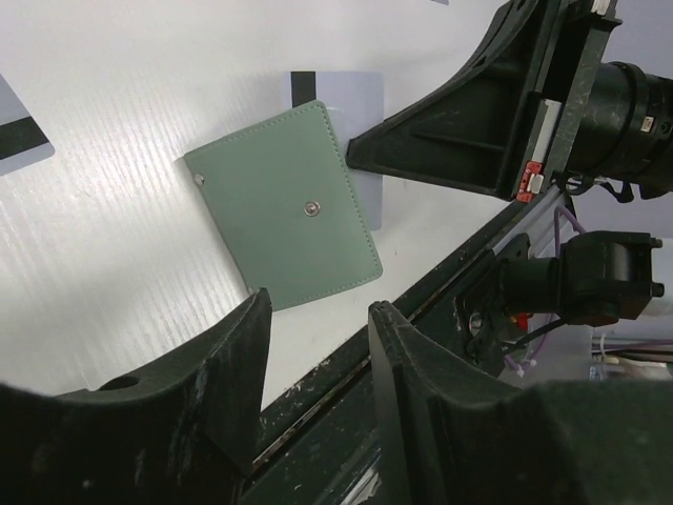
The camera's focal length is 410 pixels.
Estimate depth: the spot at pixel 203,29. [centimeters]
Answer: 24.7
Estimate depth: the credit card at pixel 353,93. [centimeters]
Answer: 21.2
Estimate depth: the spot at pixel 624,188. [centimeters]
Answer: 26.3
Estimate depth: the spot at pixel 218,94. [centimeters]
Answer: 25.0
